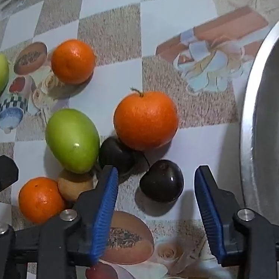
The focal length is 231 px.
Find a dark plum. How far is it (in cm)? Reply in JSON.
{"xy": [161, 180], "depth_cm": 13.0}
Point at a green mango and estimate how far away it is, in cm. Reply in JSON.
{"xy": [73, 140], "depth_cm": 13.4}
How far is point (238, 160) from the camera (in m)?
0.140
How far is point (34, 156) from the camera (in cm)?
18.3
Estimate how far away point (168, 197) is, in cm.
13.1
